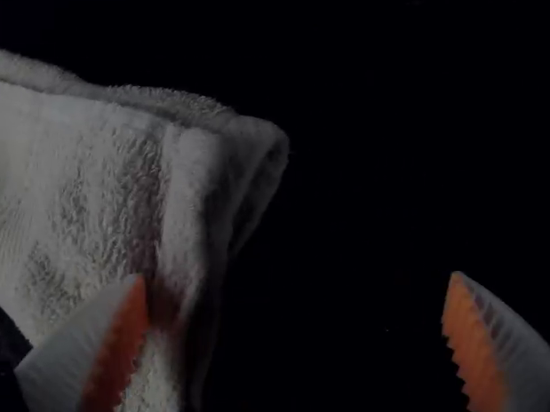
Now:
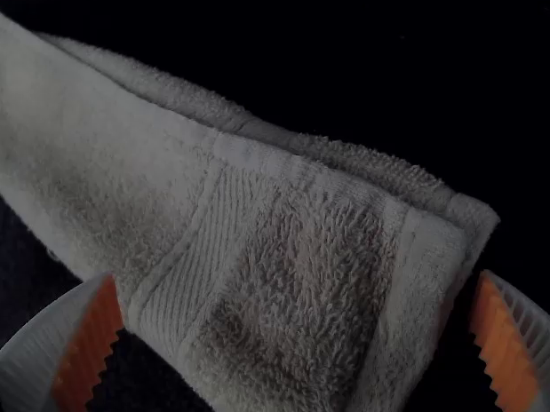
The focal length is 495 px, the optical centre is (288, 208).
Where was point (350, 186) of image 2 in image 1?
[135, 119]
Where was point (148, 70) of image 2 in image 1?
[11, 57]
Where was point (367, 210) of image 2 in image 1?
[147, 138]
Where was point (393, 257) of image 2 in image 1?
[169, 179]
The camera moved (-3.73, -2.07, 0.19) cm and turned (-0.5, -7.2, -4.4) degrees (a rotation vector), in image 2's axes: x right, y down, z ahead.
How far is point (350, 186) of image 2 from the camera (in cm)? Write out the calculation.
Match in image 1: (135, 119)
Lens distortion: too large to triangulate
Depth ≈ 12.1 cm
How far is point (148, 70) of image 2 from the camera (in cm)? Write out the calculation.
Match in image 1: (11, 57)
Lens distortion: too large to triangulate
Depth ≈ 18.7 cm
